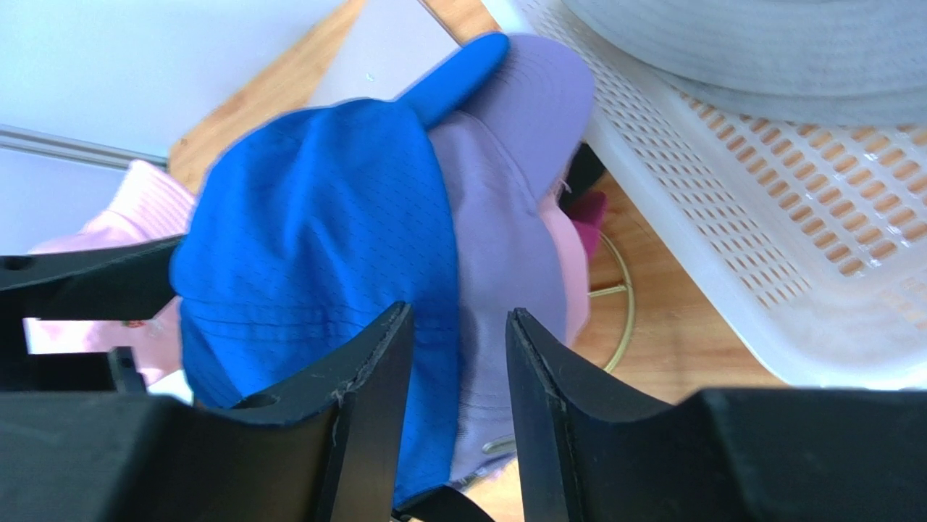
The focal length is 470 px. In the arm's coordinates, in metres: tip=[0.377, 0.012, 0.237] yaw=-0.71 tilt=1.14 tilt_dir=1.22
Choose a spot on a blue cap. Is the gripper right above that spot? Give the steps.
Blue cap: pixel (316, 217)
Where the gripper would land: (481, 313)
Error right in the image ≈ -0.039 m
Error up in the image ≈ 0.032 m
Image right, in the arm's axes = (cos(yaw), sin(yaw)) = (cos(-0.71), sin(-0.71)) = (0.758, -0.652)
Image up, in the arm's axes = (-sin(yaw), cos(yaw)) = (0.652, 0.758)
Move = error right × image right + error up × image up = -0.039 × (0.758, -0.652) + 0.032 × (0.652, 0.758) = (-0.009, 0.050) m
New position = tip + move = (0.377, 0.012) + (-0.009, 0.050) = (0.368, 0.062) m
Distance to move = √((-0.009)² + 0.050²) = 0.051 m
Lined up (within 0.02 m)? 0.051 ≥ 0.02, so no
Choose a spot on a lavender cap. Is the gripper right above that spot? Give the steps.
Lavender cap: pixel (506, 185)
Where the gripper would land: (481, 313)
Error right in the image ≈ 0.000 m
Error up in the image ≈ 0.049 m
Image right, in the arm's axes = (cos(yaw), sin(yaw)) = (cos(-0.71), sin(-0.71)) = (0.758, -0.652)
Image up, in the arm's axes = (-sin(yaw), cos(yaw)) = (0.652, 0.758)
Move = error right × image right + error up × image up = 0.000 × (0.758, -0.652) + 0.049 × (0.652, 0.758) = (0.032, 0.037) m
New position = tip + move = (0.377, 0.012) + (0.032, 0.037) = (0.409, 0.049) m
Distance to move = √(0.032² + 0.037²) = 0.049 m
Lined up (within 0.02 m)? 0.049 ≥ 0.02, so no
